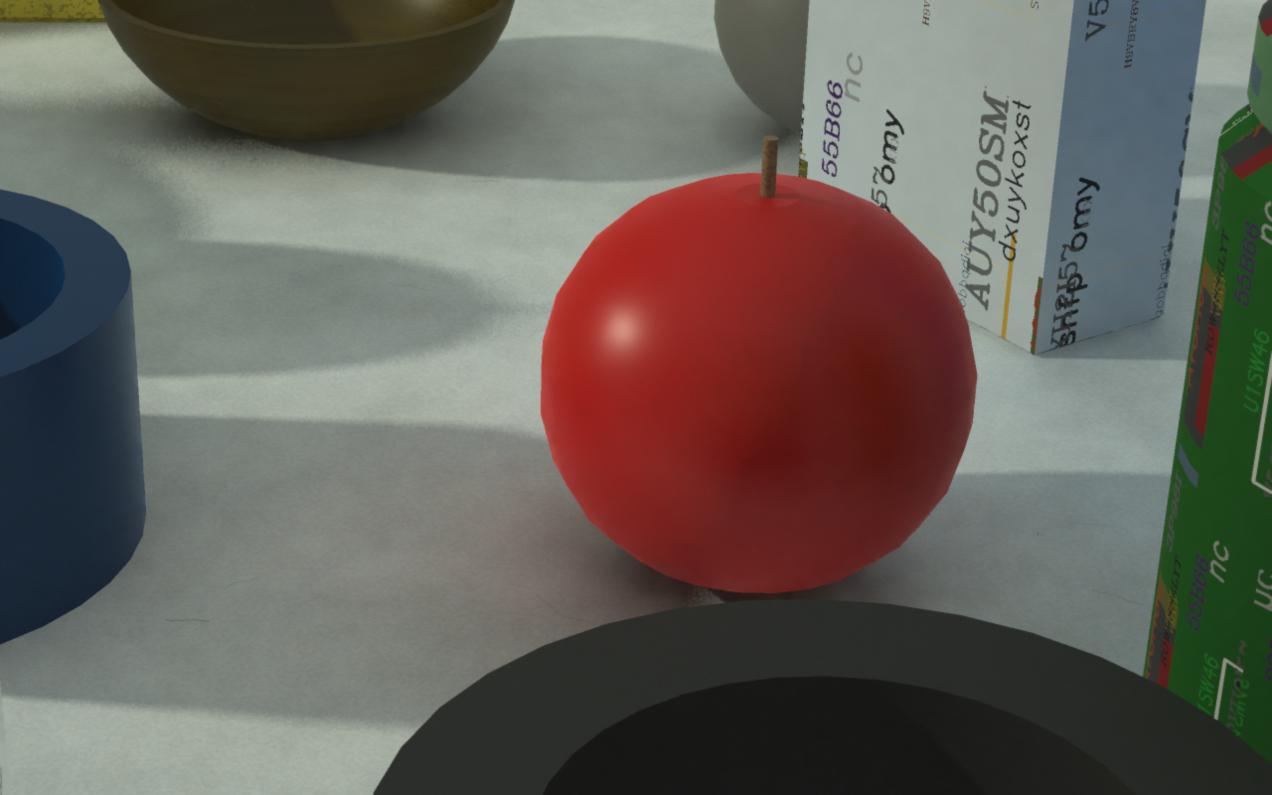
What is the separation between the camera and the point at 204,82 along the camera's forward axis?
23.89 inches

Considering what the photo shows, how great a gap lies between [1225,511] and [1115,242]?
0.627ft

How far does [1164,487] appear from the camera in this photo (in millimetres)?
481

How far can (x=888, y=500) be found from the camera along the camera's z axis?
16.24 inches

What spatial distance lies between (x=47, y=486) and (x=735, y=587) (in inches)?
4.56

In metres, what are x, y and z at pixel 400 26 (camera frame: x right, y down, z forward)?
(-0.064, -0.100, 0.681)

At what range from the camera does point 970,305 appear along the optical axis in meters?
0.55

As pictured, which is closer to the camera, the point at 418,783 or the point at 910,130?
the point at 418,783

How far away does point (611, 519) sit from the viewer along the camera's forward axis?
1.383 ft

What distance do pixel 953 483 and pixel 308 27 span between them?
279 millimetres

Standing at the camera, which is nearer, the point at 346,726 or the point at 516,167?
the point at 346,726

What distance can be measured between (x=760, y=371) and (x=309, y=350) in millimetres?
153

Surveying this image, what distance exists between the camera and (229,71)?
60.0 centimetres

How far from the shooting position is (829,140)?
57.3 centimetres

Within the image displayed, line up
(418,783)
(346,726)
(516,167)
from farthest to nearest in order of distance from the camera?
(516,167) → (346,726) → (418,783)

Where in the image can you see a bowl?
[307, 74]

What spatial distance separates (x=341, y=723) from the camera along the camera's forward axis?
1.314 ft

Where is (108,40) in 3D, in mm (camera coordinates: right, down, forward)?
(-147, -100, 702)
